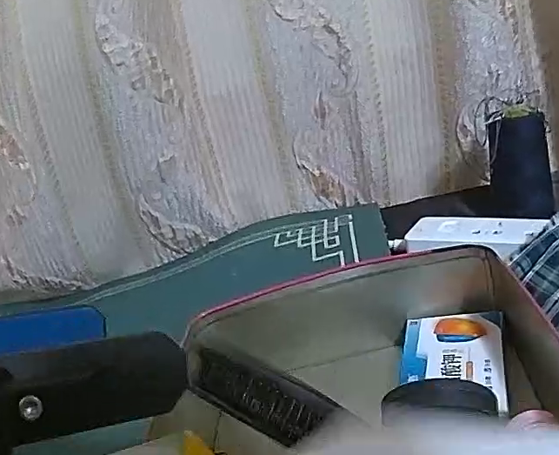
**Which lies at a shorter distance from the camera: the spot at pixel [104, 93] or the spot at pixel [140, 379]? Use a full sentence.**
Looking at the spot at pixel [104, 93] and the spot at pixel [140, 379], what sits nearer the lens is the spot at pixel [140, 379].

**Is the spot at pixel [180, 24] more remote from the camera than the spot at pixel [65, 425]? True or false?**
True

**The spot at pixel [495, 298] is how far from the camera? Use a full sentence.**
Along the camera's viewing axis, the spot at pixel [495, 298] is 27.5 cm out.

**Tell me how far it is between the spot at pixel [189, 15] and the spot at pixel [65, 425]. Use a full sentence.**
The direct distance between the spot at pixel [189, 15] and the spot at pixel [65, 425] works out to 45.2 cm.

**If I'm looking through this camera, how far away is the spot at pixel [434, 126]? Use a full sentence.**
The range from the camera to the spot at pixel [434, 126] is 52.2 cm.

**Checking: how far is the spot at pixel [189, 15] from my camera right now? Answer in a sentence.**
The camera's distance to the spot at pixel [189, 15] comes out to 48.0 cm.

